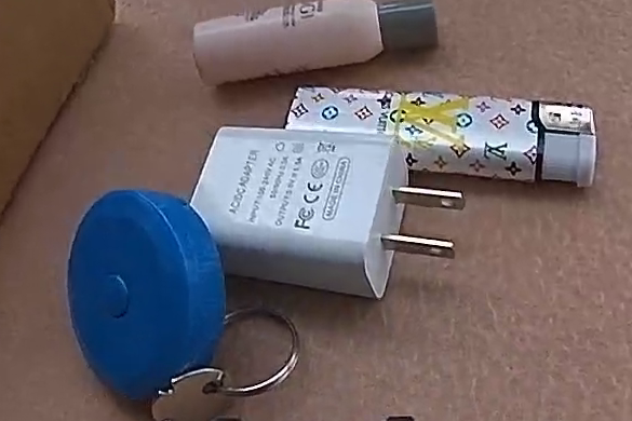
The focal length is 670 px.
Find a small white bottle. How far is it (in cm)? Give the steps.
Pixel: (303, 36)
Edge pixels: (310, 2), (320, 69)
Size in pixels = √((320 − 310)² + (69 − 2)²) = 68 px
Real size ≈ 2.0 cm
Depth = focal length × real size ÷ size in pixels = 670 × 2.0 ÷ 68 = 19.7 cm
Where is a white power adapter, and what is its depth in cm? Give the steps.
Pixel: (312, 221)
Edge pixels: (313, 287), (339, 131)
Size in pixels = √((339 − 313)² + (287 − 131)²) = 158 px
Real size ≈ 3.7 cm
Depth = focal length × real size ÷ size in pixels = 670 × 3.7 ÷ 158 = 15.7 cm
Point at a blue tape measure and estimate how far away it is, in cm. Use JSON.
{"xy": [140, 298], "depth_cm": 14.7}
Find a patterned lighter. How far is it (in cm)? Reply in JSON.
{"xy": [455, 136], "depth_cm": 16.2}
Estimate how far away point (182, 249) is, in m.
0.140
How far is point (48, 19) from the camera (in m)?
0.192
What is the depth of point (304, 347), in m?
0.159
